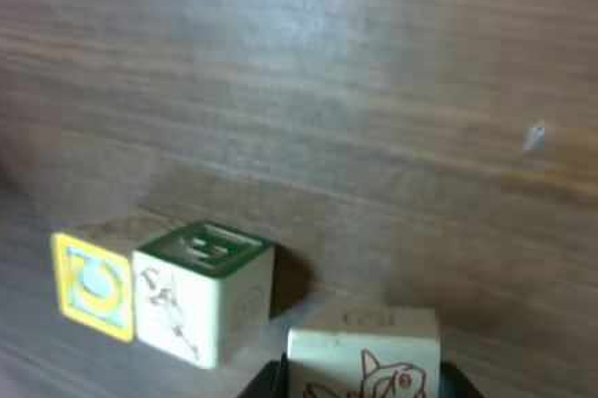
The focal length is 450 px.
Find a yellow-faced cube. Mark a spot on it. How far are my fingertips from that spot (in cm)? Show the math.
Where the fingertips would meet: at (363, 383), depth: about 9.5 cm
Yellow-faced cube: at (92, 247), depth: about 12.7 cm
Forward = object depth - fingertip depth = 12.7 - 9.5 = 3.2 cm
Right of the fingertips: about -7.8 cm
Down from the fingertips: about -2.7 cm
Distance = sqrt(forward^2 + right^2 + down^2) = sqrt(3.2^2 + (-7.8)^2 + (-2.7)^2) = 8.9 cm
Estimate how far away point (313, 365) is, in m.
0.086
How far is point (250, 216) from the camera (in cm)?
14.1
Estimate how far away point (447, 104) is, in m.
0.111
